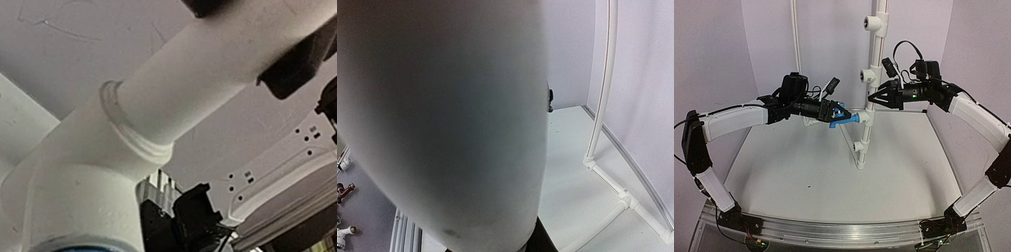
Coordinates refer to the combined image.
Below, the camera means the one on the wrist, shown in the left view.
**How far off is the surface at (295, 74) from whoever took this picture, in cm? Reply in plain English.**
Seen from the camera, the surface at (295, 74) lies at a depth of 11 cm.

**Depth to the tee near (77, 207), please. In cm, please. Reply in plain English.**
The tee near (77, 207) lies at roughly 11 cm from the camera.

**Am I right that the surface at (298, 113) is closer to the camera than the surface at (163, 66), or not?**
No.

**How far is the surface at (232, 240) beyond the surface at (77, 134) as seen from the camera, in cm? Reply in plain English.**
In this image, the surface at (232, 240) is behind the surface at (77, 134) by roughly 74 cm.

**how far away is the surface at (298, 113) from the surface at (77, 134)
In cm, please. Reply in plain English.**
The straight-line distance between the surface at (77, 134) and the surface at (298, 113) is 65 cm.

**Distance of the surface at (141, 160) from camera < 5.6 cm?**
No.

**does the surface at (93, 106) exceed 30 cm in distance from the camera**
No.

